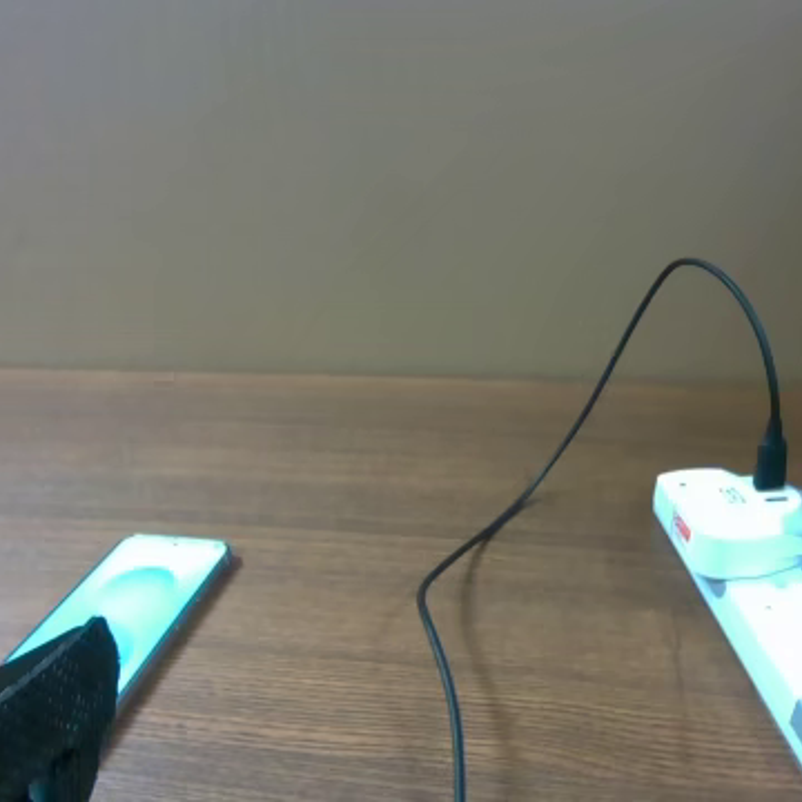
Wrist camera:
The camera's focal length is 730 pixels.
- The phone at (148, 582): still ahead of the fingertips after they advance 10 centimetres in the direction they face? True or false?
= true
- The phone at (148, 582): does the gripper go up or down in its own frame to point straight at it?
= down
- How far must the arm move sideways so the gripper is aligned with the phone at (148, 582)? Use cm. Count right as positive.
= -17.2
